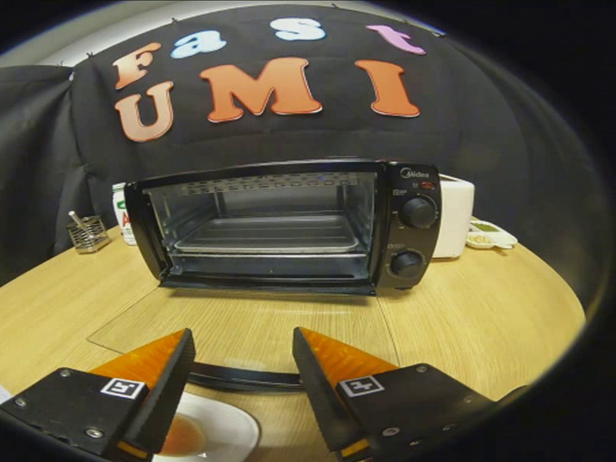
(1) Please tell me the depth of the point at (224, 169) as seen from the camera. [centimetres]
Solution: 23.5
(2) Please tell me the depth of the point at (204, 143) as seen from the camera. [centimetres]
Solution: 75.8
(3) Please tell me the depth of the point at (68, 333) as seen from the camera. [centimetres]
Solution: 18.7
